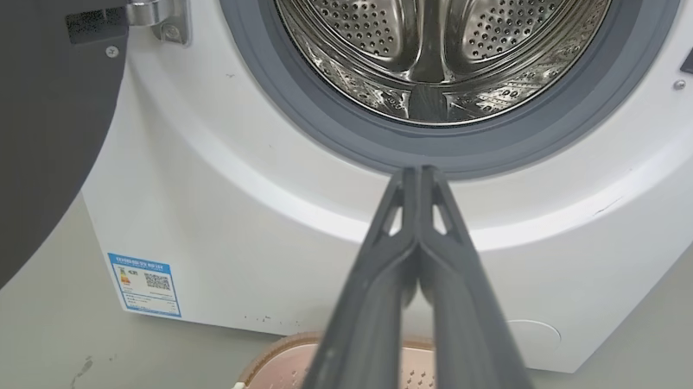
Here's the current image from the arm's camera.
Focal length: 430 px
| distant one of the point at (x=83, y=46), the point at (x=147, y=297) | the point at (x=147, y=297) |
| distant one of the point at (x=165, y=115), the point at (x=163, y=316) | the point at (x=163, y=316) |
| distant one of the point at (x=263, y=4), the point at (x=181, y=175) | the point at (x=181, y=175) |
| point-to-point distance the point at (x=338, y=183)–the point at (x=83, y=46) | 22.5 cm |
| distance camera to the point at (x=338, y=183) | 42.8 cm |
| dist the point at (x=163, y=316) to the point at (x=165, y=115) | 31.6 cm |
